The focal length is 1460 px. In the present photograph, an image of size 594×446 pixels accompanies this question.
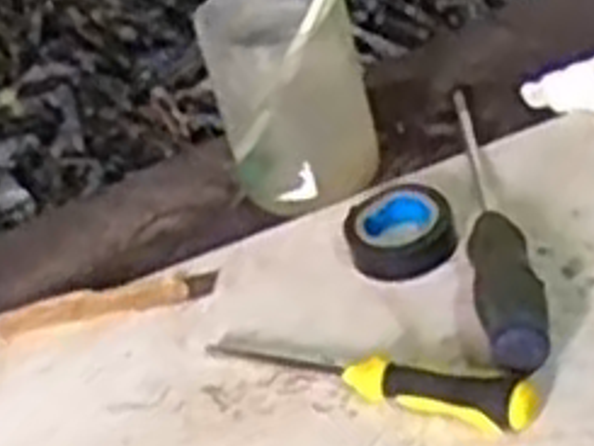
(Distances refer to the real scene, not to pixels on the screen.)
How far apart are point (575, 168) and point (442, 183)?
0.066m

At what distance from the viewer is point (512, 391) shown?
577 millimetres

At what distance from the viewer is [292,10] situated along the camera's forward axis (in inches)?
28.20

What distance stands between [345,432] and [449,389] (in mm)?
48

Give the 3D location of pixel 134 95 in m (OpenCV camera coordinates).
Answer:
(-0.170, -0.134, 1.571)

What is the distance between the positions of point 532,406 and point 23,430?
0.225 m

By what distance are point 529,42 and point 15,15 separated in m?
0.961

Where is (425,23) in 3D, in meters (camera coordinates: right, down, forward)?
(0.133, -0.207, 1.513)

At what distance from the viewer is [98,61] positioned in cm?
161.6

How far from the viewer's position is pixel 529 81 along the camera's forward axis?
761mm

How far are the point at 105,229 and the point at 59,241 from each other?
24 millimetres

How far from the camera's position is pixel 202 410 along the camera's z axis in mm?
632

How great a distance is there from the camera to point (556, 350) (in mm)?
615

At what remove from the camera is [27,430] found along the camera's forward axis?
2.119ft

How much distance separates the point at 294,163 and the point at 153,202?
9.4 cm

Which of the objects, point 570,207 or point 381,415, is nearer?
point 381,415

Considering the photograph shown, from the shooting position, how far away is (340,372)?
623 millimetres

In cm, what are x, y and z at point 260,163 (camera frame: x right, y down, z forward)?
(-1.8, -3.0, 73.7)

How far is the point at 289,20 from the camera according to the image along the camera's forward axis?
718 mm

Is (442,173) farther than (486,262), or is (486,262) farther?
(442,173)
